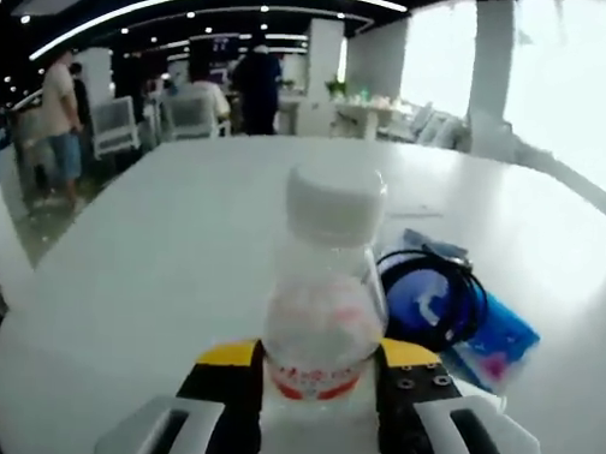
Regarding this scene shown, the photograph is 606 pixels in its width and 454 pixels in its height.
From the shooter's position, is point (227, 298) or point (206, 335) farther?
point (227, 298)

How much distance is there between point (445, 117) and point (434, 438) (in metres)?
2.544

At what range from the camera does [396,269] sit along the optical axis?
0.238m

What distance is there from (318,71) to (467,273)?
573.9cm

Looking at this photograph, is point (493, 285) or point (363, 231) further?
point (493, 285)

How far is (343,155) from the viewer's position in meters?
0.717

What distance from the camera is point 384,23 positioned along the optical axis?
375.1cm

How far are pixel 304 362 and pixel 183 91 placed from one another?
7.909 ft

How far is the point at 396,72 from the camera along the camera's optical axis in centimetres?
378.9

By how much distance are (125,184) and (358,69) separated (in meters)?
6.033

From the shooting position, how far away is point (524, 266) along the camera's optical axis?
1.018ft

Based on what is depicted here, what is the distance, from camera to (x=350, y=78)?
18.030 ft

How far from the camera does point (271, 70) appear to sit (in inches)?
82.96

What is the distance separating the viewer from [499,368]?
15.3 centimetres

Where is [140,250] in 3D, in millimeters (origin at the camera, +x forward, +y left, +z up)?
(300, 225, -30)

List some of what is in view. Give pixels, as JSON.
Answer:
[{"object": "clear water bottle", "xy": [326, 302]}]

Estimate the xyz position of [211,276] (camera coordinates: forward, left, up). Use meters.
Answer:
(0.273, 0.105, -0.056)

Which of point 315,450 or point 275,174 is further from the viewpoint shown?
point 275,174
